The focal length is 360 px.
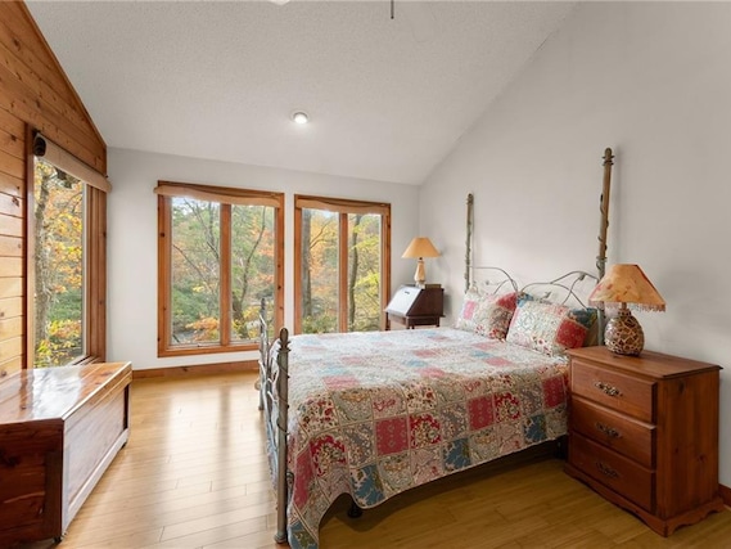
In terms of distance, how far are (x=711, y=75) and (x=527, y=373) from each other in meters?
1.95

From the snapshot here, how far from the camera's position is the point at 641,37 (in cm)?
224

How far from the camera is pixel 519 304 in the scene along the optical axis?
2913mm

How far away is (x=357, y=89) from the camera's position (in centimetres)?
325

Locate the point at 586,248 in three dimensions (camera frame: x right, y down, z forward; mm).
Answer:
(1672, -194, 2623)

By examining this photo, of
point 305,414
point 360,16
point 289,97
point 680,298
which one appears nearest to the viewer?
point 305,414

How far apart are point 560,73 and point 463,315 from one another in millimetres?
2217

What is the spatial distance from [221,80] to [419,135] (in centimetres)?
203

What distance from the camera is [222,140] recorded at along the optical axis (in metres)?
3.84

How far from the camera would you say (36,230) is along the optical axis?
286 centimetres

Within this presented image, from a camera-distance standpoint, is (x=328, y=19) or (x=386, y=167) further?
(x=386, y=167)

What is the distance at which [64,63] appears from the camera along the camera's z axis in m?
2.83

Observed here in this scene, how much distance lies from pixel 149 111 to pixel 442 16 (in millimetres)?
2688

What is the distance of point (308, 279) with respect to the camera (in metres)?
4.61

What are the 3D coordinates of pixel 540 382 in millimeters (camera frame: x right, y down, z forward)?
(1057, 650, 2106)

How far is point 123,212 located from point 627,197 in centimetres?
455

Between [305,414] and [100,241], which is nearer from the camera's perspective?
[305,414]

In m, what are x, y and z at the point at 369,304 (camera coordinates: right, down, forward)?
(0.06, 0.41, 4.94)

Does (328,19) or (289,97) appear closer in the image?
(328,19)

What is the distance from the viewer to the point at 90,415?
1.97 meters

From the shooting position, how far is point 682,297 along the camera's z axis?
6.63 ft

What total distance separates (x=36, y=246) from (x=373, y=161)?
128 inches

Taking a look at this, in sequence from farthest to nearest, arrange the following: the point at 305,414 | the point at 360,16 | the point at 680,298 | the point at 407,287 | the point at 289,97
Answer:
1. the point at 407,287
2. the point at 289,97
3. the point at 360,16
4. the point at 680,298
5. the point at 305,414
